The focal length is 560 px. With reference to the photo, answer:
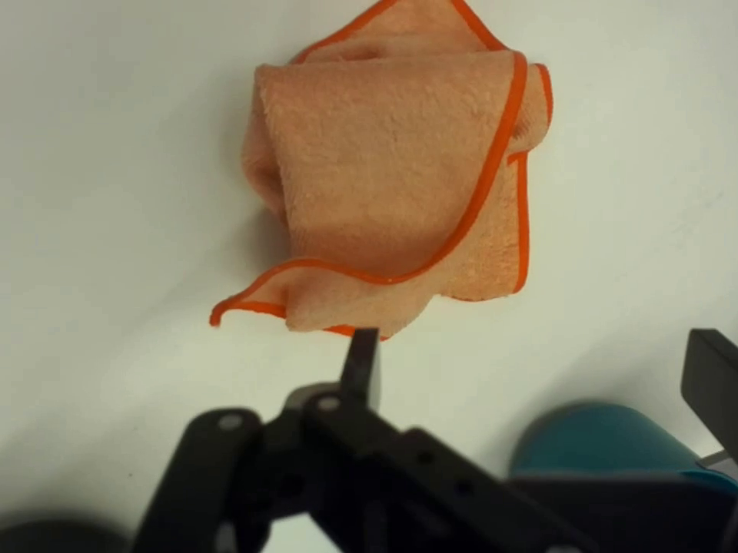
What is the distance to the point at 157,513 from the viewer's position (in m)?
0.09

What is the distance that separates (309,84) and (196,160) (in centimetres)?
8.7

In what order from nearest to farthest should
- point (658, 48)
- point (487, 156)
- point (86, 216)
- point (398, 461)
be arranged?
point (398, 461) → point (487, 156) → point (86, 216) → point (658, 48)

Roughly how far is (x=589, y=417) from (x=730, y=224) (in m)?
0.15

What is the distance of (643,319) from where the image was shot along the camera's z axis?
0.34 metres

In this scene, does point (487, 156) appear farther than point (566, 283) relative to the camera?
No

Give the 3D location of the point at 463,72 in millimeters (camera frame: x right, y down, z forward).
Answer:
(34, -74, 202)

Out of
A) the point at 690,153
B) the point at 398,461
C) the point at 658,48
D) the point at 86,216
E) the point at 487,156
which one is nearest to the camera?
the point at 398,461

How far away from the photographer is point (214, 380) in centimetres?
29.6

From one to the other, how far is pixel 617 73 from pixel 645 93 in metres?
0.02

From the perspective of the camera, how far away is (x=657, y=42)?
28.6 centimetres

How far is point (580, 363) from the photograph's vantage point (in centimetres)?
33.5

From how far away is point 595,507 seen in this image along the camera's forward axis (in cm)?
8.6

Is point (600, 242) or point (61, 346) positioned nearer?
point (61, 346)

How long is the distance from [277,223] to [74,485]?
0.553 ft

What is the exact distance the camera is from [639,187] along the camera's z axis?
309 mm

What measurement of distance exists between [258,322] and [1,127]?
135mm

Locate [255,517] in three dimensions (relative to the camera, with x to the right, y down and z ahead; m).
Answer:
(-0.021, 0.046, 0.109)

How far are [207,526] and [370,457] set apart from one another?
1.02 inches

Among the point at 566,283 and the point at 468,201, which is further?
the point at 566,283

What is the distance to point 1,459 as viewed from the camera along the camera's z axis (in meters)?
0.29

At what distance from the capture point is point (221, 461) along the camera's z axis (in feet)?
0.33

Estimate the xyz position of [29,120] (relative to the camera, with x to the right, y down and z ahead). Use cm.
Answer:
(-14.1, -6.6, 25.1)
